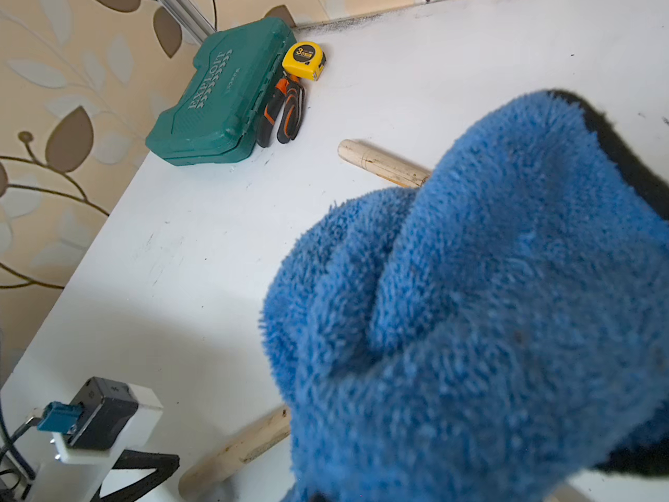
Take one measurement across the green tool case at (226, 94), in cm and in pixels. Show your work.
Real size: about 26.0 cm
Edges: (188, 164), (270, 16)
Size in pixels = sqrt((270 - 188)^2 + (164 - 16)^2) = 169 px
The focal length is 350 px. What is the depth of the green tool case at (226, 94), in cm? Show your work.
Depth = focal length * real size / size in pixels = 350 * 26.0 / 169 = 53.8 cm
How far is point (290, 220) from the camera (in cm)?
43.7
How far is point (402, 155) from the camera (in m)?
0.417
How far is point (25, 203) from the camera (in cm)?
57.2
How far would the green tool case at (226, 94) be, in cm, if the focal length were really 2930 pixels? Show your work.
Depth = focal length * real size / size in pixels = 2930 * 26.0 / 169 = 450.8 cm
